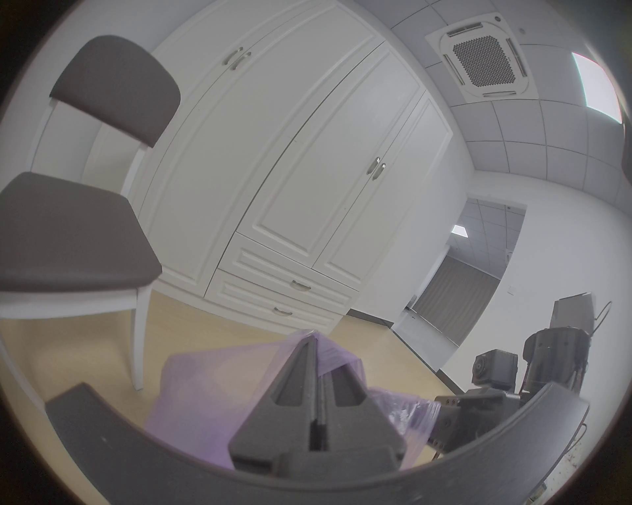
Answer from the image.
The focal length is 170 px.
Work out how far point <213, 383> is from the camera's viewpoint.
About 440 millimeters.
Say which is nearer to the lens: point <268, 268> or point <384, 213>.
Point <268, 268>.
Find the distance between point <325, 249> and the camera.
About 839 millimeters.
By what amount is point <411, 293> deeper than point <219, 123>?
About 1744 millimeters.
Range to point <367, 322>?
About 2016 millimeters.
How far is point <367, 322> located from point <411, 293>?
About 812 millimeters.
